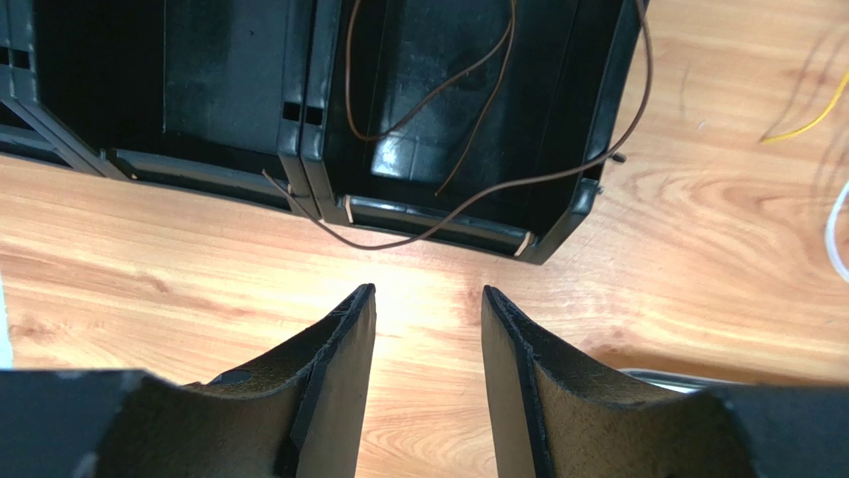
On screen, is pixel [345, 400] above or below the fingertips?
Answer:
below
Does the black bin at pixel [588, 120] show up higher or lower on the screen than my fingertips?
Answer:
higher
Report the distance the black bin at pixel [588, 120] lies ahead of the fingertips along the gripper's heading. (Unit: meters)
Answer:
0.064 metres
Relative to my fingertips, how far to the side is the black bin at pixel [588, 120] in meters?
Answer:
0.062 metres right
